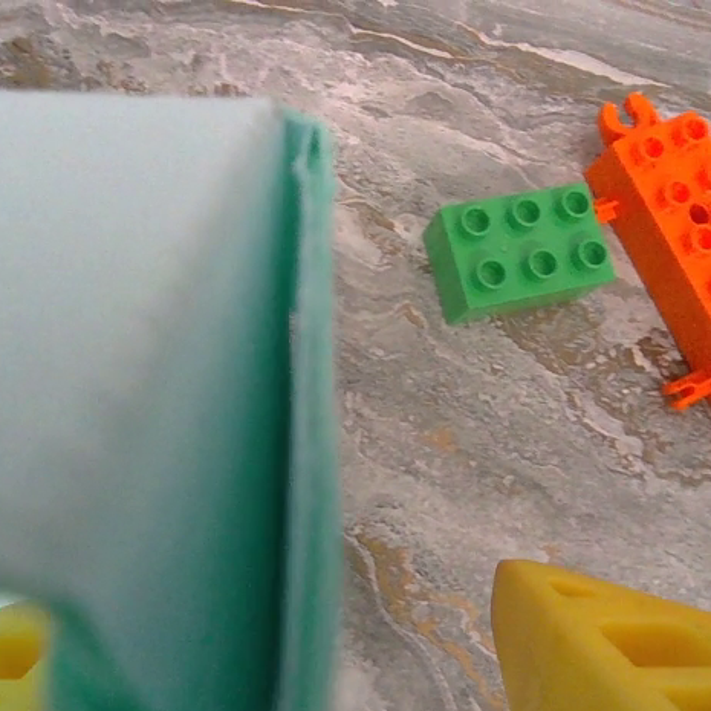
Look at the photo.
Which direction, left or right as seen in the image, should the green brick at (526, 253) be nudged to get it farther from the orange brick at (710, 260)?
left
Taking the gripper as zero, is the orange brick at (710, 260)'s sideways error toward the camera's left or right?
right
